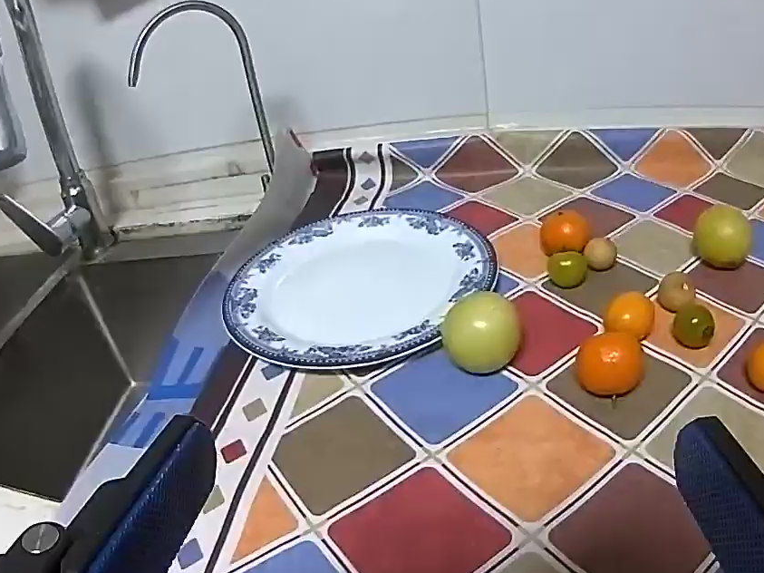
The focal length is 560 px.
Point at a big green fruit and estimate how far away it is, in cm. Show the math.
Location: (478, 327)
Edges: (453, 361), (511, 303)
Span in the image = sqrt((511 - 453)^2 + (361 - 303)^2) = 82 px
True span: about 5.0 cm
Depth = focal length * true span / span in the image = 560 * 5.0 / 82 = 34.1 cm
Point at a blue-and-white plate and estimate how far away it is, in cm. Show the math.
Location: (348, 290)
Edges: (223, 305), (495, 274)
Span in the image = sqrt((495 - 223)^2 + (305 - 274)^2) = 274 px
True span: about 21.8 cm
Depth = focal length * true span / span in the image = 560 * 21.8 / 274 = 44.6 cm
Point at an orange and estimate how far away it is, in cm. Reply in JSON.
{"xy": [610, 360], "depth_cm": 30.4}
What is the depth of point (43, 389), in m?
0.399
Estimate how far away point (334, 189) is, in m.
0.614
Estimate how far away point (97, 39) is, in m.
0.562
